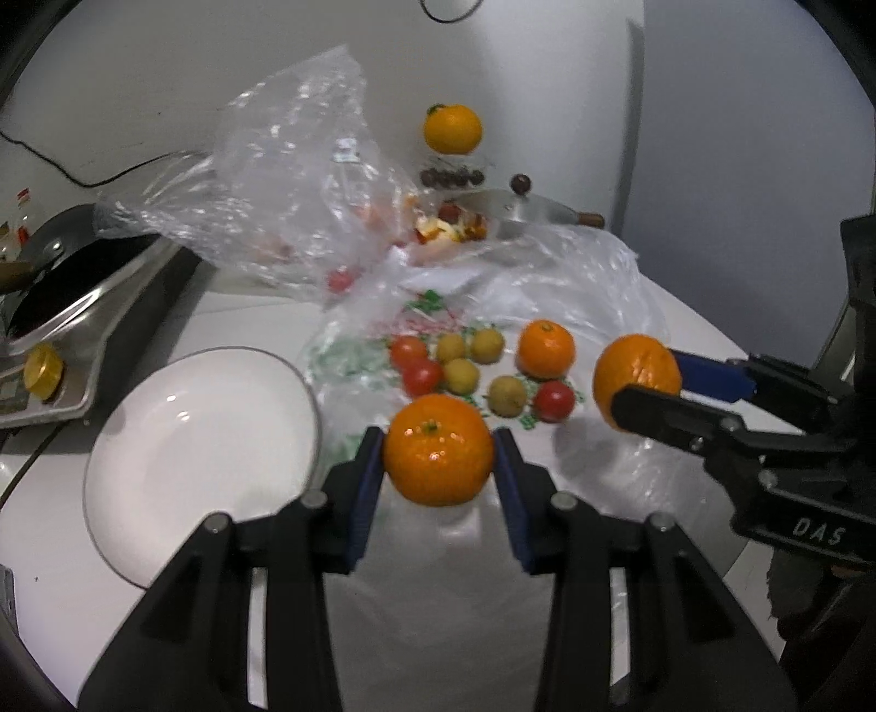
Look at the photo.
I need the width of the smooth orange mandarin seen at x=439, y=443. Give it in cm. I'd estimate 3.7 centimeters.
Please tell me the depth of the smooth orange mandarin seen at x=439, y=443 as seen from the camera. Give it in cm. It's 10.3 centimeters away.
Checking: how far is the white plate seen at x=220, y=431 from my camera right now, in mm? Depth: 186 millimeters.
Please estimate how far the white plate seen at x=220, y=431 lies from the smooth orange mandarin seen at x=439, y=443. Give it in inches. 6.6 inches
